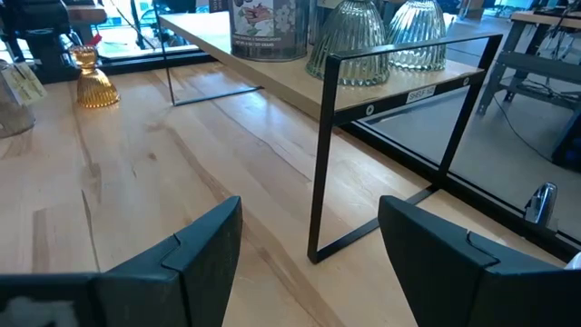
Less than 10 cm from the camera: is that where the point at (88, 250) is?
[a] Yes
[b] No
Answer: [b]
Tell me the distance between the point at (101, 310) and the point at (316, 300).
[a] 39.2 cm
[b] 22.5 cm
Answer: [b]
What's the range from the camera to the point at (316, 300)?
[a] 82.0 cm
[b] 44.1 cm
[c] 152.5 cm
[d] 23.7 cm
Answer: [d]
